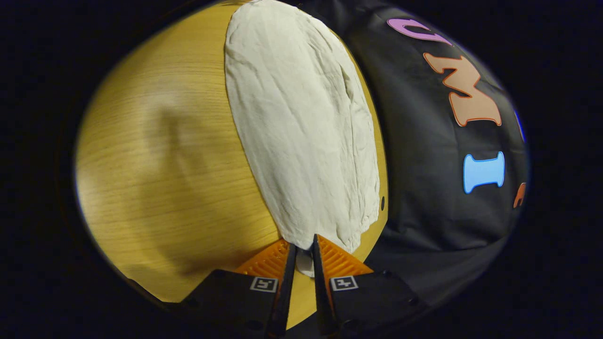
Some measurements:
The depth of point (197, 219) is 7.4 cm.
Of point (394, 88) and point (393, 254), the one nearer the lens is point (394, 88).
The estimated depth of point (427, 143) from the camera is 42.5 cm.
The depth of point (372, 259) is 58.9 cm.
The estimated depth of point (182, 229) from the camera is 6.4 cm.
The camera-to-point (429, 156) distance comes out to 43.3 cm.
